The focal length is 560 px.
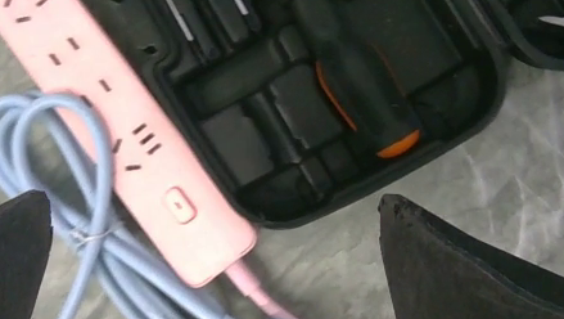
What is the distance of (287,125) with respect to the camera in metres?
0.274

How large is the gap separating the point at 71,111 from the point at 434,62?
0.183 metres

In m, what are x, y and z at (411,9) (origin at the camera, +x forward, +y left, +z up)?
(0.277, -0.063, 0.074)

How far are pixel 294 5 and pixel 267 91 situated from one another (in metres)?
0.043

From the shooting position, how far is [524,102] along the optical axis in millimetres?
292

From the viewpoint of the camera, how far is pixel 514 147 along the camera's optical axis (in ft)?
0.958

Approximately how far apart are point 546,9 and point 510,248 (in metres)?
0.119

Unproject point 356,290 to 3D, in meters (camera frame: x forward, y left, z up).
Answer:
(0.296, -0.038, -0.067)

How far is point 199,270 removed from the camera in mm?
271

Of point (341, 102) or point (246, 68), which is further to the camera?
point (246, 68)

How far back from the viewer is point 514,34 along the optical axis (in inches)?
10.18

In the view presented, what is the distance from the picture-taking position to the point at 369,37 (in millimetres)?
275

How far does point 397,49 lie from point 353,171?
0.064 meters

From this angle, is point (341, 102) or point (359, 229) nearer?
point (341, 102)

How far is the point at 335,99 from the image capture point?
266 millimetres

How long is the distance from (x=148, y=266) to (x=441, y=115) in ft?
0.534

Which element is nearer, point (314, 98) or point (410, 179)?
point (314, 98)

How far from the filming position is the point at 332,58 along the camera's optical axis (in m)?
0.261

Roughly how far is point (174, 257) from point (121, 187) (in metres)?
0.044

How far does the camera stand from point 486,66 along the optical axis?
26.8cm

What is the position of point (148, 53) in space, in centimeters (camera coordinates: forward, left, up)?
(27.4, 6.8, 5.3)
